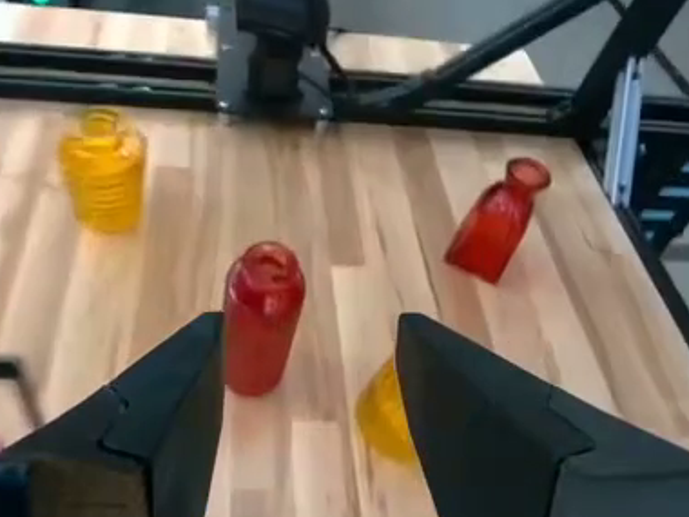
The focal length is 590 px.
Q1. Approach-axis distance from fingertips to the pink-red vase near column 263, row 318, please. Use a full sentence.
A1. Moving straight along its axis, the tool tip reaches the level of the pink-red vase near column 263, row 318 after 22.2 centimeters.

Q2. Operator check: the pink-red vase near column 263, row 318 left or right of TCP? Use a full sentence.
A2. With respect to the fingers, the pink-red vase near column 263, row 318 is located on the left.

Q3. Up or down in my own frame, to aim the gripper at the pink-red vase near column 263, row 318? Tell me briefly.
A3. Shift down.

